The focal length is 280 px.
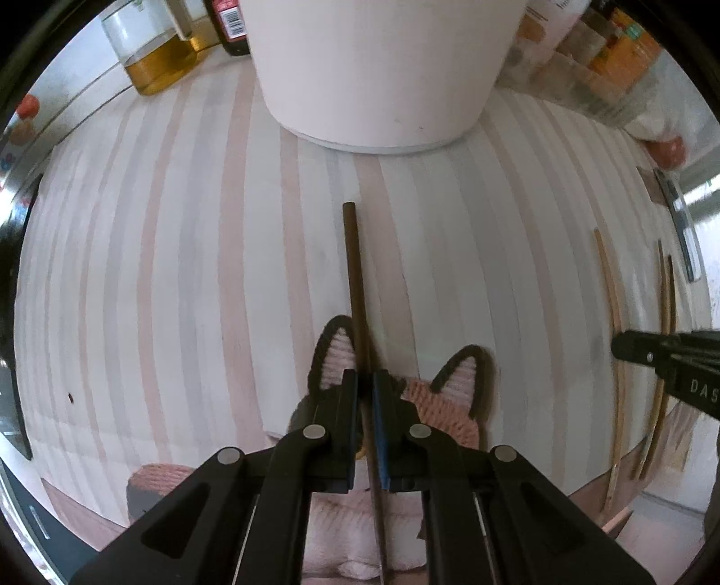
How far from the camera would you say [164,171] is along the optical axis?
127 mm

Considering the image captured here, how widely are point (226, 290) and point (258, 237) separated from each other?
1.19 inches

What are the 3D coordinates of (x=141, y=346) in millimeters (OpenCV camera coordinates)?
(-121, 23, 115)

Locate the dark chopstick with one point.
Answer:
(353, 275)

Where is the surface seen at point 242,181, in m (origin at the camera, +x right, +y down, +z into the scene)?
(-0.065, -0.067, 0.129)

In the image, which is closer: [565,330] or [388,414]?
[388,414]

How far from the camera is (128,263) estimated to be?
0.12 meters

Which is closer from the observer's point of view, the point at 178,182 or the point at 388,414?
the point at 388,414

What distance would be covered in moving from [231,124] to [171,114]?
0.221 feet

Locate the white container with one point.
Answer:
(383,68)

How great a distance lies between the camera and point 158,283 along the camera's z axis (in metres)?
0.12

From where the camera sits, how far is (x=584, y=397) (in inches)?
4.80

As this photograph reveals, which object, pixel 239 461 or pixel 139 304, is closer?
pixel 239 461

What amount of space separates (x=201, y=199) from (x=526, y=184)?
19.3cm

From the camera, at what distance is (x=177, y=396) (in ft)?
0.37

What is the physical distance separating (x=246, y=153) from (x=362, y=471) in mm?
183

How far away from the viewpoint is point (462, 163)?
0.455ft

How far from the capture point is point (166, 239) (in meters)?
0.12

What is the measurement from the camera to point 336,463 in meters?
0.07
